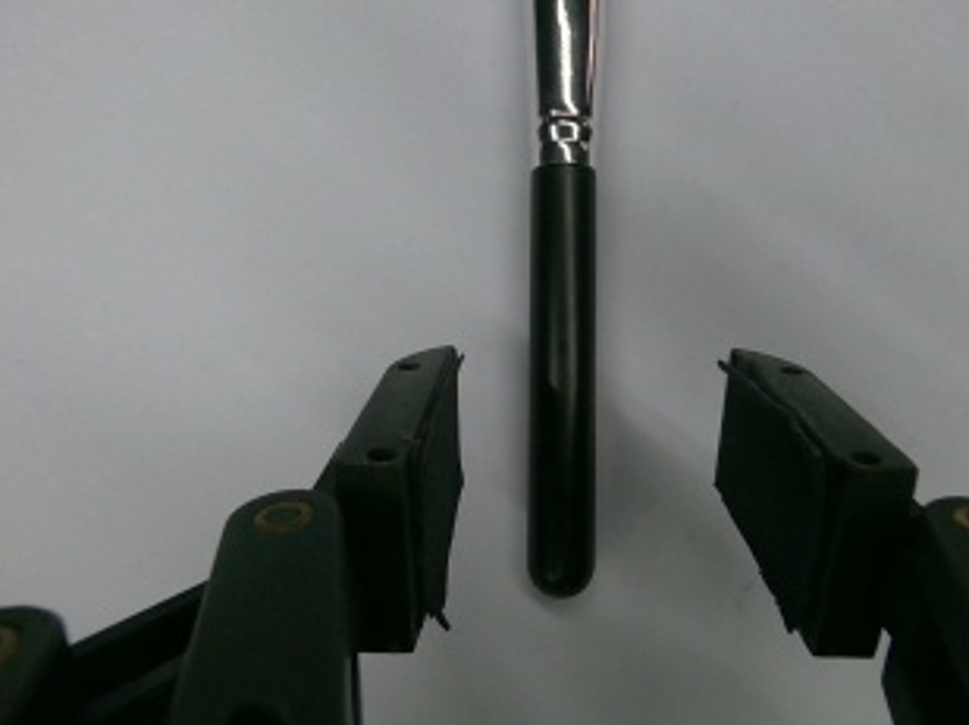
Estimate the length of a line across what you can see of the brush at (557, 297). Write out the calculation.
Real size ≈ 1.1 cm
Edges: (532, 297), (595, 298)
Size in pixels = √((595 - 532)² + (298 - 297)²) = 63 px
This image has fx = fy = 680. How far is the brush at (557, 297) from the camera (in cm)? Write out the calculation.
Distance = focal length · real size / size in pixels = 680 · 1.1 / 63 = 11.9 cm
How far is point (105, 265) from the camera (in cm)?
12.9
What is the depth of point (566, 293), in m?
0.117
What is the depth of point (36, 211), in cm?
12.9
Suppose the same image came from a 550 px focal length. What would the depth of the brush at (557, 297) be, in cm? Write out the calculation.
Distance = focal length · real size / size in pixels = 550 · 1.1 / 63 = 9.6 cm
